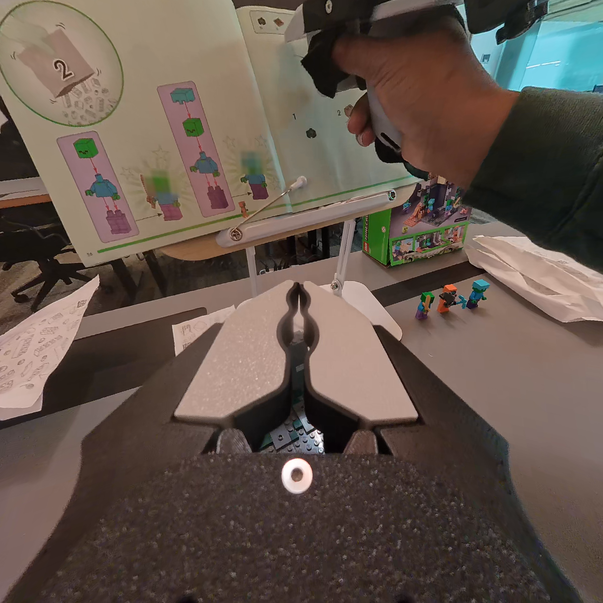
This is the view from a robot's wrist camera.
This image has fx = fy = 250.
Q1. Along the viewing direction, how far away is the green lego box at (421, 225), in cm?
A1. 47.5 centimetres or so.

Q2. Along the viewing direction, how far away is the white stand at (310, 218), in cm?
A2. 25.7 centimetres or so.

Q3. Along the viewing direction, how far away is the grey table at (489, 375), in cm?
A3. 29.0 centimetres or so.

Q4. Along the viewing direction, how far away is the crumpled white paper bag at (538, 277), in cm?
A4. 39.9 centimetres or so.

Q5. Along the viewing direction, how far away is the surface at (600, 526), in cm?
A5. 18.3 centimetres or so.

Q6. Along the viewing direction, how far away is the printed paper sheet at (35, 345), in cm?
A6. 29.3 centimetres or so.

